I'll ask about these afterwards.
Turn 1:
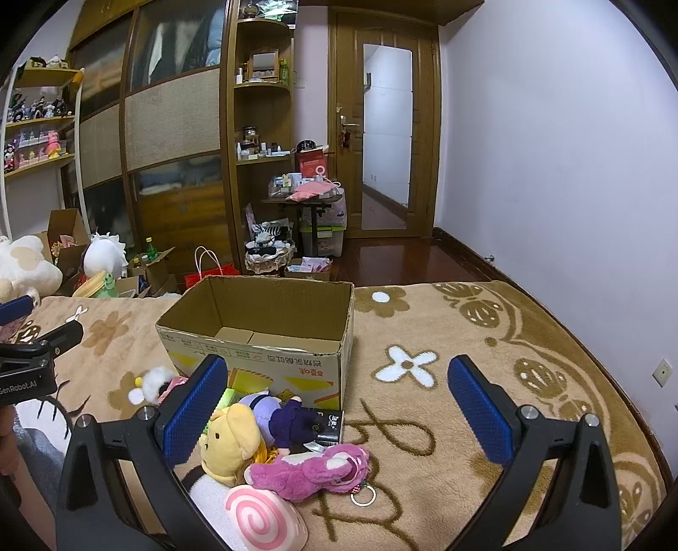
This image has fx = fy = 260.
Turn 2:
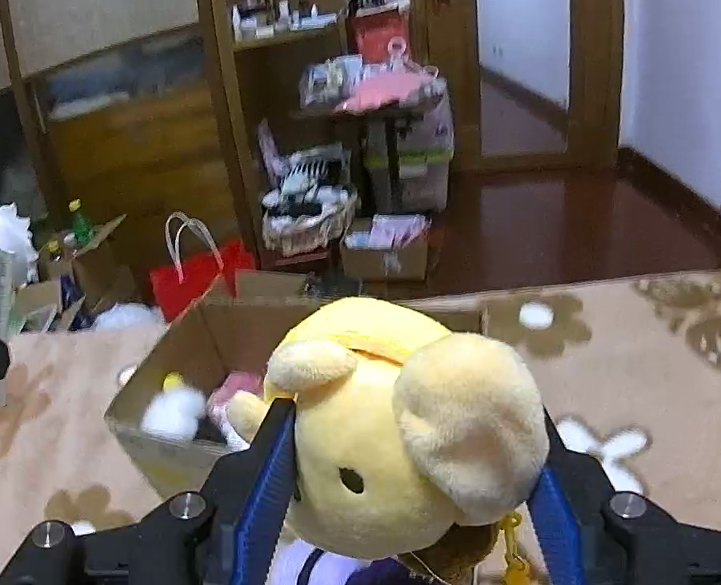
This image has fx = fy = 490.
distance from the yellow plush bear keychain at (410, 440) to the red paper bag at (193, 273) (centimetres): 97.9
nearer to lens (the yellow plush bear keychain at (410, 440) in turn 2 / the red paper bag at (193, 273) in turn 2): yellow plush bear keychain
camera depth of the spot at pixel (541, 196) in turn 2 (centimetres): 182.8
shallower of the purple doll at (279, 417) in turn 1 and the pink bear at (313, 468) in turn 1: pink bear
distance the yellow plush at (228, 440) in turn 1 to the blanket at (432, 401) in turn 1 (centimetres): 24.4
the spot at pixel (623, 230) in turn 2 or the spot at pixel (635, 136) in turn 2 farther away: spot at pixel (635, 136) in turn 2
